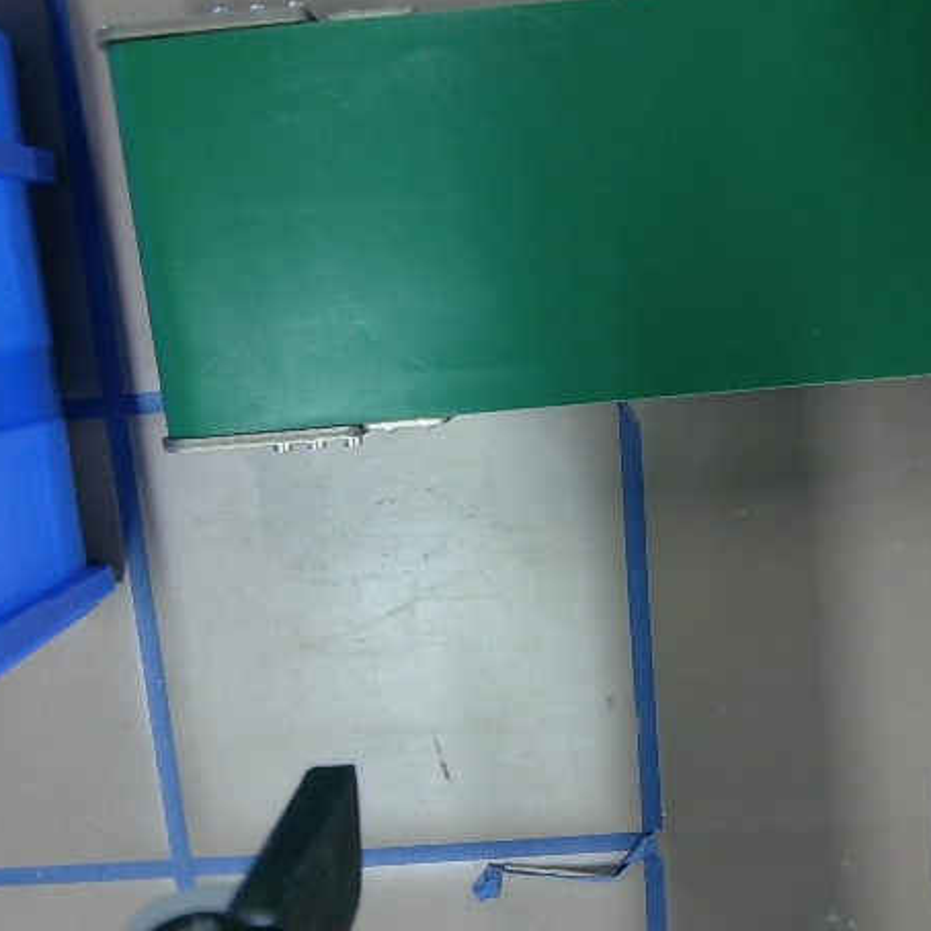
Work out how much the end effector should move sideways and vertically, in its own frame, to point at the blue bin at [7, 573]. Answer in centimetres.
24.9 cm to the left / 2.1 cm down
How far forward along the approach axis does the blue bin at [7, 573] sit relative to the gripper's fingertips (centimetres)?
Approximately 22.3 cm
